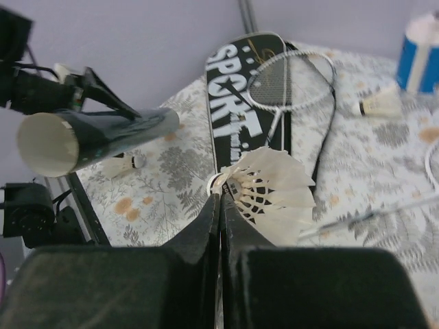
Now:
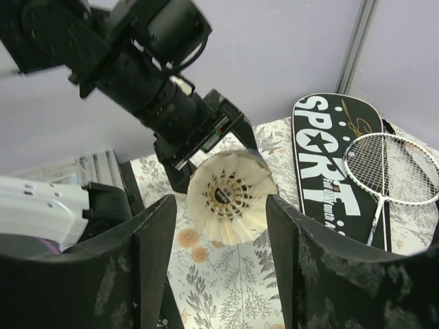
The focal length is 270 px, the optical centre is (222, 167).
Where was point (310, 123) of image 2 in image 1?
[220, 72]
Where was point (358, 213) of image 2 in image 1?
[260, 131]
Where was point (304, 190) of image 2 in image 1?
[214, 131]
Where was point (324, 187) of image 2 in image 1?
[231, 121]
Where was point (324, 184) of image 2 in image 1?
[231, 118]
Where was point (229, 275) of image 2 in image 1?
[157, 221]
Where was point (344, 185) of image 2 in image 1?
[249, 112]
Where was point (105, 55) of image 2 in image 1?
moved
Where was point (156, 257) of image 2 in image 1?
on the gripper
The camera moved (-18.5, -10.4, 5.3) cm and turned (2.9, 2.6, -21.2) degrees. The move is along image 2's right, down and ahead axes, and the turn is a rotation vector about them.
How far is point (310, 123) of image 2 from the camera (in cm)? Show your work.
In image 1: (220, 72)
Lens distortion: small
Corrected for the turn = (220, 72) rotated by (-2.9, -2.6, 21.2) degrees = (240, 90)
Shift in x = 240 - 310 = -70 px
Pixels from centre = 240 - 222 = 18 px
Depth = (focal length * move right - pixels from centre * move ahead) / shift = (270 * (-18.5) - 18 * 5.3) / (-70) = (-4995 - 95.4) / (-70) = -5090.4 / (-70) = 72.7 cm
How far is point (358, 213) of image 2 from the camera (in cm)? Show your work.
In image 1: (260, 131)
Lens distortion: small
Corrected for the turn = (260, 131) rotated by (-2.9, -2.6, 21.2) degrees = (256, 158)
Shift in x = 256 - 358 = -102 px
Pixels from centre = 256 - 222 = 34 px
Depth = (focal length * move right - pixels from centre * move ahead) / shift = (270 * (-18.5) - 34 * 5.3) / (-102) = (-4995 - 180.2) / (-102) = -5175.2 / (-102) = 50.7 cm
